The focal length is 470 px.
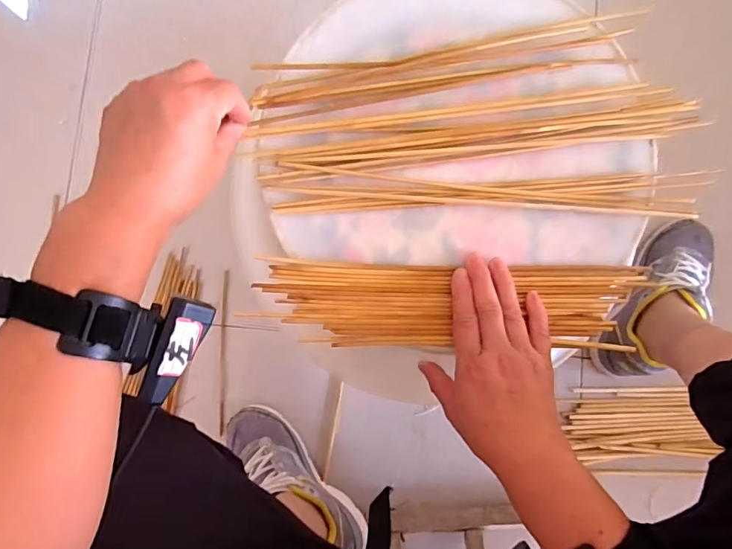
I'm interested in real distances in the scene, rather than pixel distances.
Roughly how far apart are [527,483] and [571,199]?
0.228m

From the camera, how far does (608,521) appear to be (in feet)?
0.998

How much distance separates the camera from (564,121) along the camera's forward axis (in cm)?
39.2

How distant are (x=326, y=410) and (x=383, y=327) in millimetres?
353

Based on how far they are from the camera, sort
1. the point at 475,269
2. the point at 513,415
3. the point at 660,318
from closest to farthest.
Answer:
1. the point at 513,415
2. the point at 475,269
3. the point at 660,318

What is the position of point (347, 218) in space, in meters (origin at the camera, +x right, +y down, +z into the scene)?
(-0.015, -0.048, 0.394)

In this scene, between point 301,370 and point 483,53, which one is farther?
point 301,370

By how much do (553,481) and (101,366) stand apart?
296 mm

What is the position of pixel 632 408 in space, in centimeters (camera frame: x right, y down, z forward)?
(38.1, 19.1, 65.5)

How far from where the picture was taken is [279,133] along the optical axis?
0.395 m

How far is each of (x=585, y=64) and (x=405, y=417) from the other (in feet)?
1.637

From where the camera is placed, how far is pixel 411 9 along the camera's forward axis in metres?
0.407

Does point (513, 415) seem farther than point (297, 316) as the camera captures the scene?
No

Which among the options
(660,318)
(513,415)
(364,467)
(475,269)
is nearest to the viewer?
(513,415)

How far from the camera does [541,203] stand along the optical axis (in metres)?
0.391

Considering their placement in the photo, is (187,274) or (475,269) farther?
(187,274)

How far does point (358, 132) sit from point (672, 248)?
50.8 centimetres

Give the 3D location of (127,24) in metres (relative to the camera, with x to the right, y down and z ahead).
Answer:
(-0.366, -0.385, 0.726)

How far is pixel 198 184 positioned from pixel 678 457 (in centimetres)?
70.3

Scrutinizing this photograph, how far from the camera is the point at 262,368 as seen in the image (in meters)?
0.697

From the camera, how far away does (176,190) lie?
0.283 meters

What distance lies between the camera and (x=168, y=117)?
0.913 ft

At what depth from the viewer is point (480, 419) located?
13.79 inches
